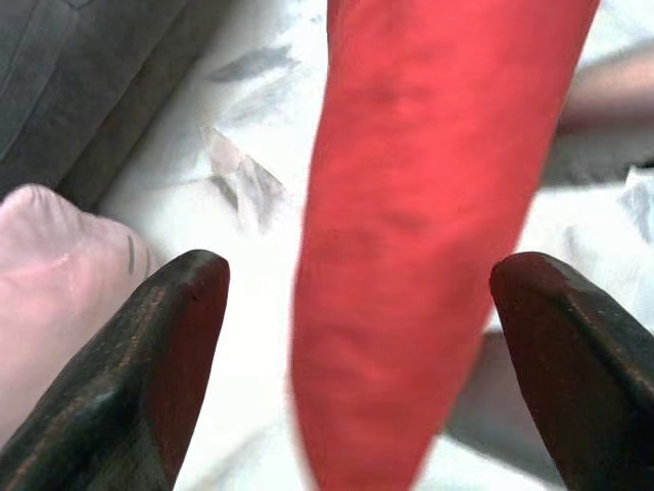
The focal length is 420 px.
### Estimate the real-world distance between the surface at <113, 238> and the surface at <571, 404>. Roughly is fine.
Approximately 0.75 m.

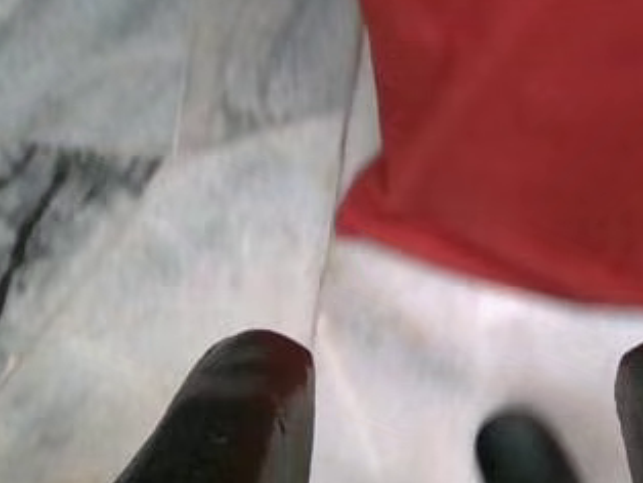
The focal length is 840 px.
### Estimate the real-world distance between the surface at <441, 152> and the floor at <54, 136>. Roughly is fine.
Approximately 0.37 m.

